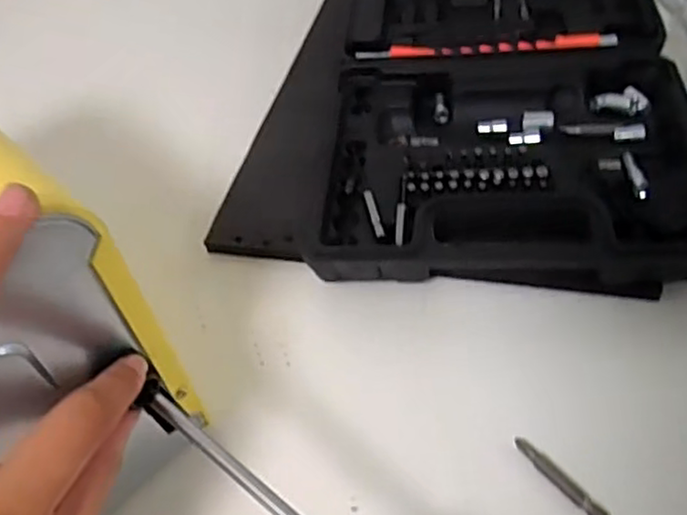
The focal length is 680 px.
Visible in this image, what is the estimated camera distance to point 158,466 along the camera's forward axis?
309mm

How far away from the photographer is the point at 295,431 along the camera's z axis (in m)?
0.321

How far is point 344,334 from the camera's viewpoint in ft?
1.153

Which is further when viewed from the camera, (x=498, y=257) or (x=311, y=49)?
(x=311, y=49)

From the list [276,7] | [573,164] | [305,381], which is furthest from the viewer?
[276,7]

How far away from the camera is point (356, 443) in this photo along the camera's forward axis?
0.314 m

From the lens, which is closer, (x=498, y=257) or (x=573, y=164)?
(x=498, y=257)

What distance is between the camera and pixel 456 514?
0.281 m

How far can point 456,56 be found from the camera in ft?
1.457

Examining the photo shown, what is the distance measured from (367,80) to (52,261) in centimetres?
25.2

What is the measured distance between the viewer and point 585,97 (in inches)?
16.14

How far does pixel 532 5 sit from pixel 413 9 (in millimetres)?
89

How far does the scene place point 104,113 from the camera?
46.7 centimetres

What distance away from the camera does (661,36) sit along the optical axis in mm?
417

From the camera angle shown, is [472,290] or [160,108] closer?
[472,290]

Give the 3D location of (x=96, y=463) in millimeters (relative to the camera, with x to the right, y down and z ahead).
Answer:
(-82, 68, 232)

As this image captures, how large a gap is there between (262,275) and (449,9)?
25.8 cm

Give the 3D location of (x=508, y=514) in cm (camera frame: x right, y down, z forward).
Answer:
(6.7, 10.4, 27.6)

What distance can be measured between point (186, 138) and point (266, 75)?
0.268ft

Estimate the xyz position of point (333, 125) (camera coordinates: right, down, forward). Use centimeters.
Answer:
(-0.6, -7.9, 40.1)

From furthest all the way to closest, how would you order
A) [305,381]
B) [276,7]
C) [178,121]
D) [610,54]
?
1. [276,7]
2. [178,121]
3. [610,54]
4. [305,381]

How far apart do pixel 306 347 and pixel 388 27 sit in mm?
254

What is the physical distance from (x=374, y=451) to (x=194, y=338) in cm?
11.3
